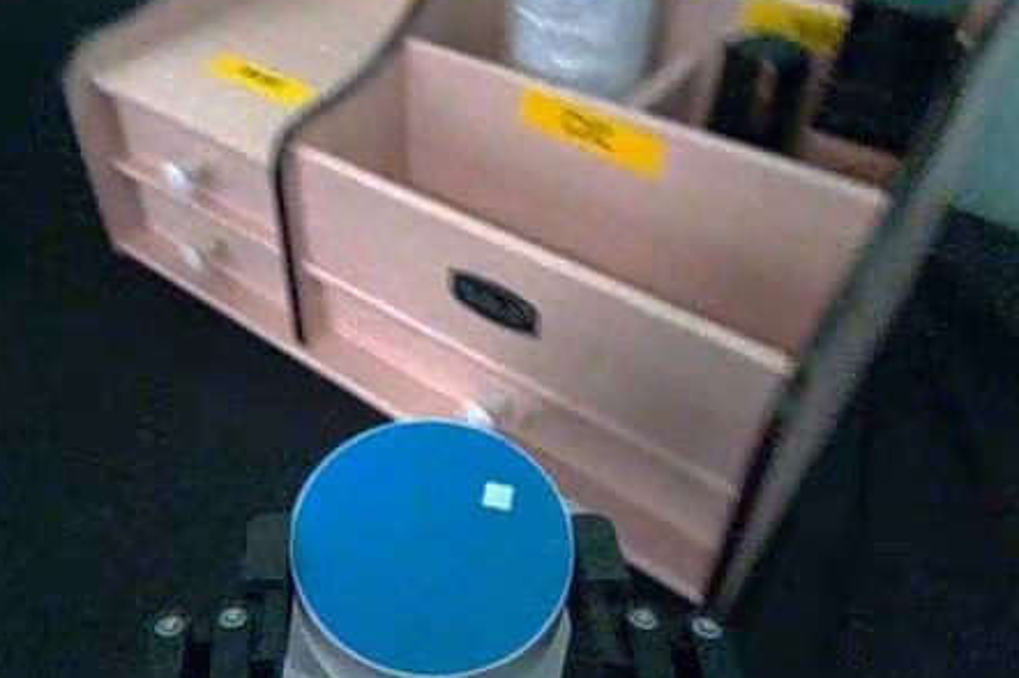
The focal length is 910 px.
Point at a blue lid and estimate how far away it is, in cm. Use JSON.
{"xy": [376, 556], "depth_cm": 14.7}
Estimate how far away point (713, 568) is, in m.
0.24
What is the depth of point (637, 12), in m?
0.28
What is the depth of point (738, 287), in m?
0.27
